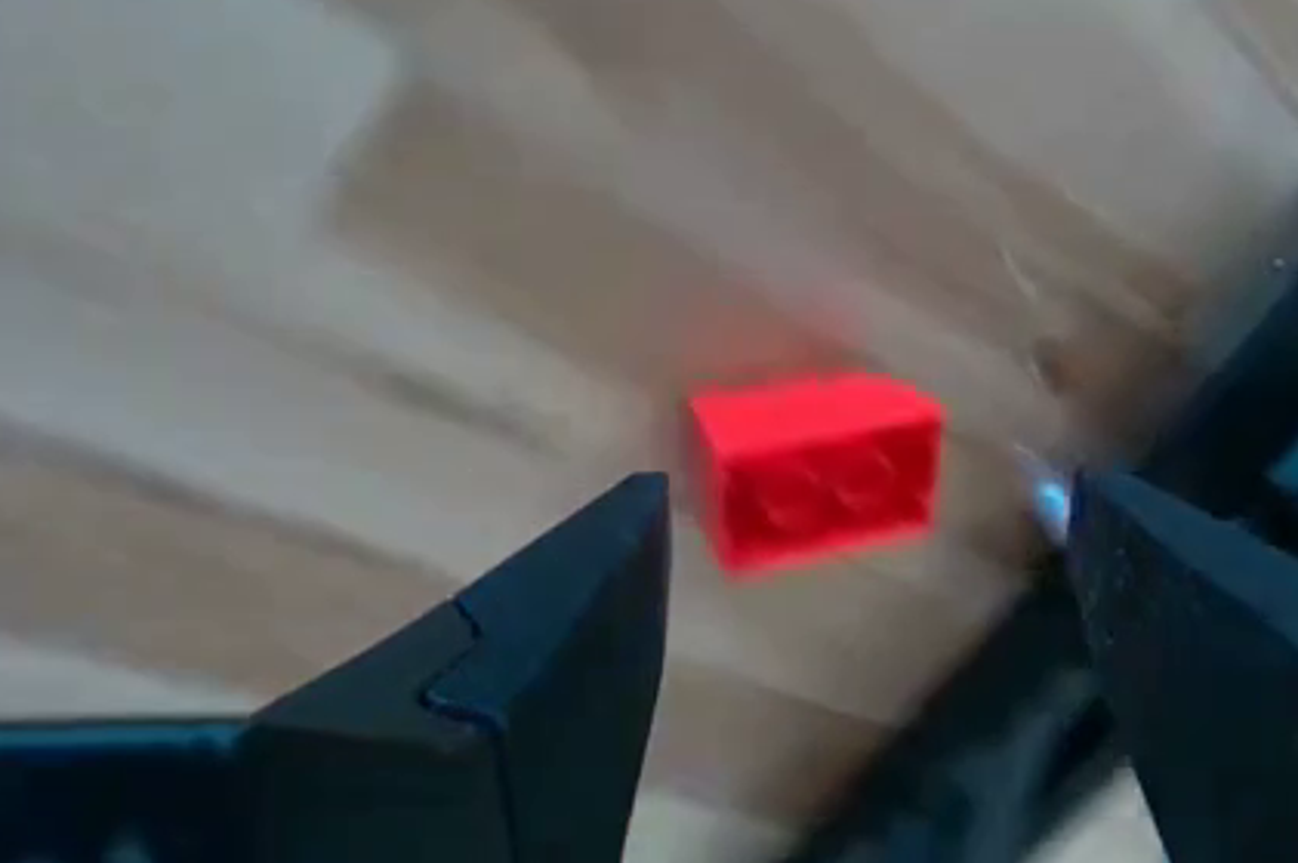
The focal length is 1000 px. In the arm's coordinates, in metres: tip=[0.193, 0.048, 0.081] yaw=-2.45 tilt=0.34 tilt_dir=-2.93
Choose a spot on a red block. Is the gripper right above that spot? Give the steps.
Red block: pixel (818, 445)
Spot straight below the gripper: (684, 185)
Gap right in the image ≈ 0.020 m
Gap up in the image ≈ -0.048 m
Image right, in the arm's axes = (cos(yaw), sin(yaw)) = (cos(-2.45), sin(-2.45)) = (-0.770, -0.638)
Image up, in the arm's axes = (-sin(yaw), cos(yaw)) = (0.638, -0.770)
Move = gap right × image right + gap up × image up = 0.020 × (-0.770, -0.638) + (-0.048) × (0.638, -0.770) = (-0.046, 0.024) m
New position = tip + move = (0.193, 0.048) + (-0.046, 0.024) = (0.147, 0.072) m
Length of the move = √((-0.046)² + 0.024²) = 0.052 m
Lined up (within 0.02 m)? 0.052 ≥ 0.02, so no
